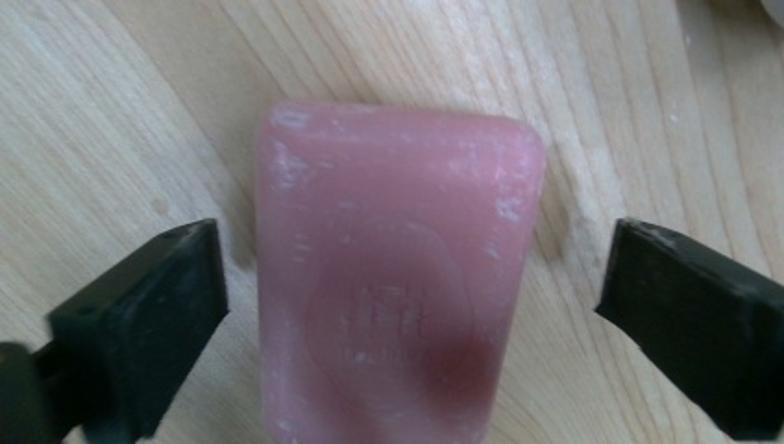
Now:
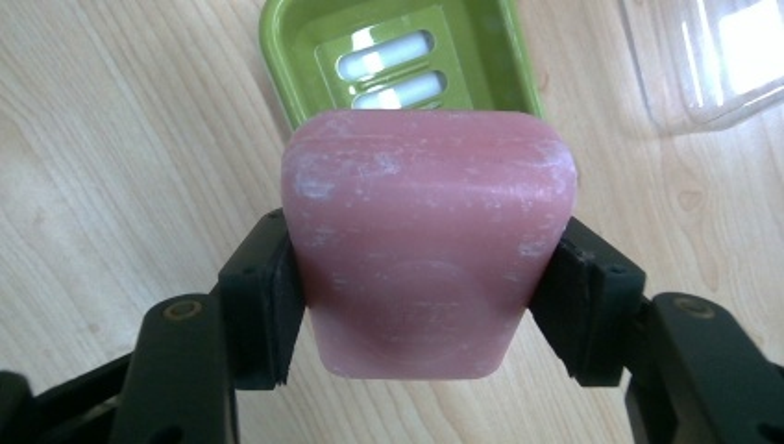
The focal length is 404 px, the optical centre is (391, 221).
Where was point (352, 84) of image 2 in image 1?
out of view
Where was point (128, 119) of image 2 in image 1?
out of view
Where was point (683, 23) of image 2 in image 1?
out of view
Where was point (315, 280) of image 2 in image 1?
on the gripper
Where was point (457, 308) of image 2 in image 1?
moved
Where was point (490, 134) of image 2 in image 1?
moved
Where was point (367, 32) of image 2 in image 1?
out of view
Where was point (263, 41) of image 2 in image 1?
out of view
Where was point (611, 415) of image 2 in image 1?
out of view
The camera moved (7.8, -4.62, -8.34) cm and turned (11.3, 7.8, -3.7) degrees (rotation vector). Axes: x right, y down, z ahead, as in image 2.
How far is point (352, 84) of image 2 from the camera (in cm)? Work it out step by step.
In image 1: out of view, so can't triangulate
Depth ≈ 16.7 cm
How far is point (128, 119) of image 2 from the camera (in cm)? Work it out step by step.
In image 1: out of view, so can't triangulate
Depth ≈ 16.5 cm
